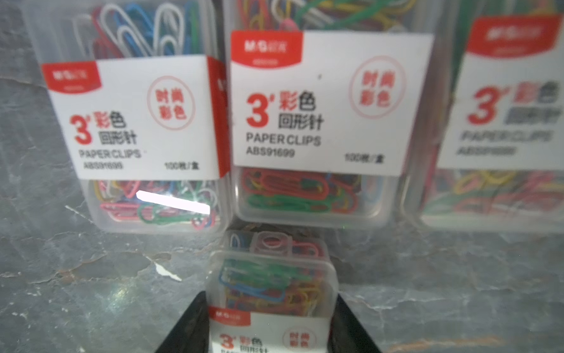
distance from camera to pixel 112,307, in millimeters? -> 122
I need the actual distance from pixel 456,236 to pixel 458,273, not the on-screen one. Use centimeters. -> 1.9
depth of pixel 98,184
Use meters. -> 0.068
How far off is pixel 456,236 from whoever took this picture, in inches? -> 3.7
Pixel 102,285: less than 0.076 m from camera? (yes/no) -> No.
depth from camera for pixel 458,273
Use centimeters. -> 10.1
